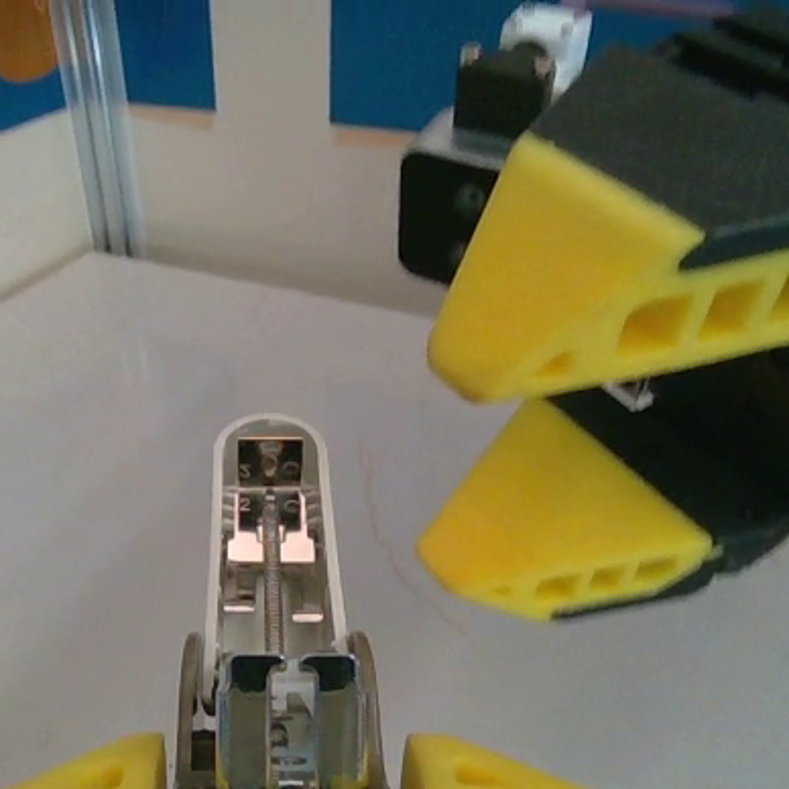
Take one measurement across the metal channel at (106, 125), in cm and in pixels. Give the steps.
Actual size ≈ 4.9 cm
Endpoints: (76, 130), (127, 123)
Apparent size = sqrt((127 - 76)^2 + (130 - 123)^2) = 51 px
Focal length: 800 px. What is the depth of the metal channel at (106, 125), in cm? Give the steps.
Depth = focal length * actual size / apparent size = 800 * 4.9 / 51 = 76.9 cm
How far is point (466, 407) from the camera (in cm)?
55.1
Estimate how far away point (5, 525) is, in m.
0.469
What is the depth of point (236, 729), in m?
0.080
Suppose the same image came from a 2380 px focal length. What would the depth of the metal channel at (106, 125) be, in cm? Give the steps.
Depth = focal length * actual size / apparent size = 2380 * 4.9 / 51 = 228.7 cm
